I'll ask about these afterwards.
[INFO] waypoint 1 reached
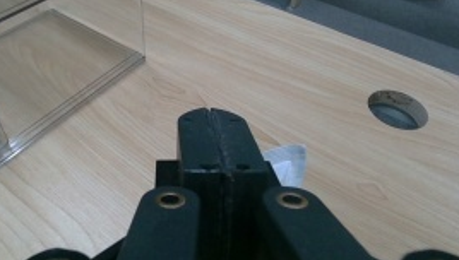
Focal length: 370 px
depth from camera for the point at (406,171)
0.304m.
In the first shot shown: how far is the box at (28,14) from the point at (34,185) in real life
0.122m.
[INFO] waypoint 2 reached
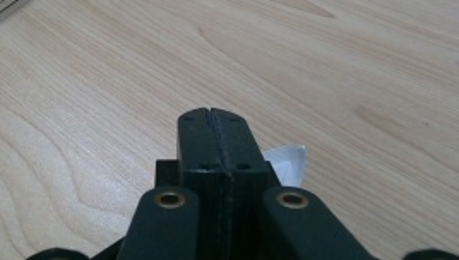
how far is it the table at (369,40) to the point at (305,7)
0.039m.
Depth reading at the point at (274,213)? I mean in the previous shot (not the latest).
0.069m.
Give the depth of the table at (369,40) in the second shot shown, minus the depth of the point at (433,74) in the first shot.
-0.187m.
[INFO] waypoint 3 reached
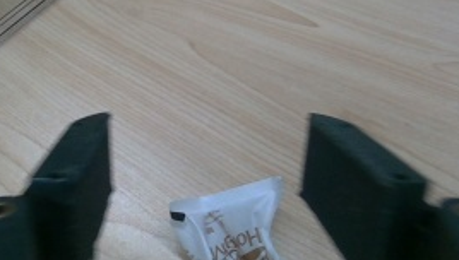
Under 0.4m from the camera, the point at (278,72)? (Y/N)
Y.
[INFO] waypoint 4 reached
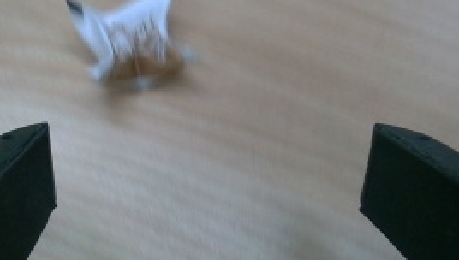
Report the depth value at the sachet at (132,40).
0.143m.
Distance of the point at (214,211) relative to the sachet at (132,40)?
0.073m.
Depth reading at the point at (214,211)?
0.129m.
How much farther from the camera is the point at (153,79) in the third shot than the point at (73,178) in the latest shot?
0.069m.
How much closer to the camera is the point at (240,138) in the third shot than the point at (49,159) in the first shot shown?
0.092m.
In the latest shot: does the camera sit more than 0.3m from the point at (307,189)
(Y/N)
N.
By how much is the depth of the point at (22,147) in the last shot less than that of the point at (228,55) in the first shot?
0.307m.
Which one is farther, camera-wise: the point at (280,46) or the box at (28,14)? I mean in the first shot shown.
The point at (280,46).
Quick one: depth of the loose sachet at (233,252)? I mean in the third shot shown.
0.138m.
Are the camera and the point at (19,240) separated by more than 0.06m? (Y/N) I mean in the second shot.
Y.
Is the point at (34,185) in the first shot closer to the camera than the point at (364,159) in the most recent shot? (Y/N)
N.
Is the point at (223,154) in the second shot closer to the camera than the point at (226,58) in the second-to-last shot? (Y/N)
Y.
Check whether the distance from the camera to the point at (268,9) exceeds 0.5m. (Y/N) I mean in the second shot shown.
N.
